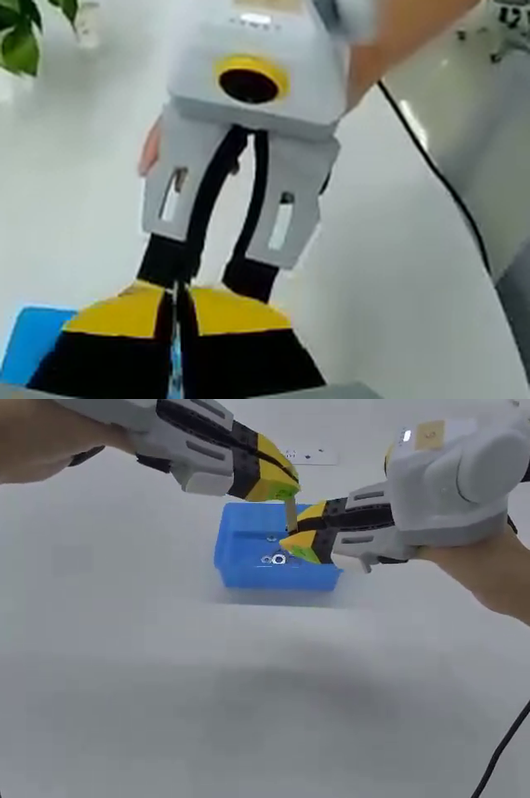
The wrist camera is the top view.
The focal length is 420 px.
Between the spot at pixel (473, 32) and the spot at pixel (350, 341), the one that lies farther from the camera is the spot at pixel (473, 32).
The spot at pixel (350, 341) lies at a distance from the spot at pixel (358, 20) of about 254 mm.
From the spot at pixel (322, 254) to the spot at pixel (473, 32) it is 2813 mm.
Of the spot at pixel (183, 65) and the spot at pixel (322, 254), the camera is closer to the spot at pixel (183, 65).
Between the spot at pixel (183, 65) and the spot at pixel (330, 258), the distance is 270 mm.
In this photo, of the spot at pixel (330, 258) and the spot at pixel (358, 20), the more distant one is the spot at pixel (330, 258).
